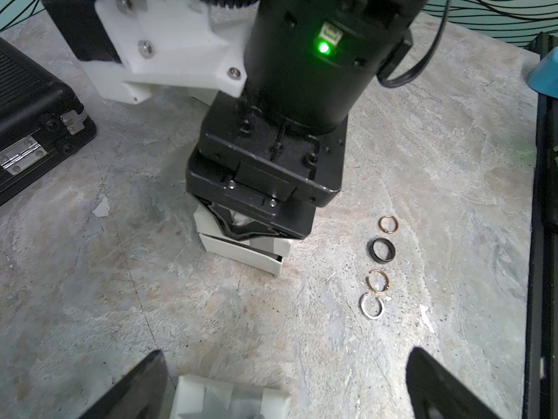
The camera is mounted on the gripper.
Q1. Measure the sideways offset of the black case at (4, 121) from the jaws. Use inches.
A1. Roughly 9.3 in to the left.

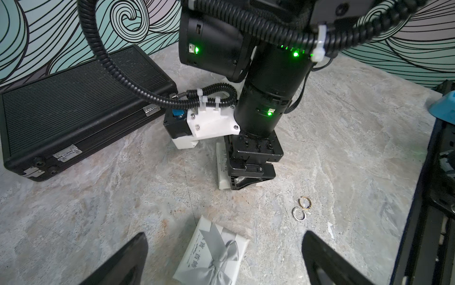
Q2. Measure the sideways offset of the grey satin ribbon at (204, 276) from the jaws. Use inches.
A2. Roughly 0.9 in to the left.

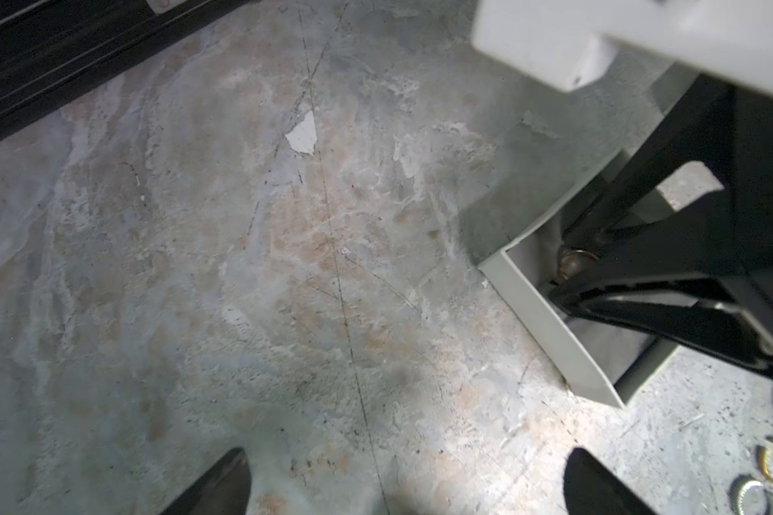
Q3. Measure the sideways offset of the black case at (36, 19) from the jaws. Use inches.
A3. Roughly 5.5 in to the left.

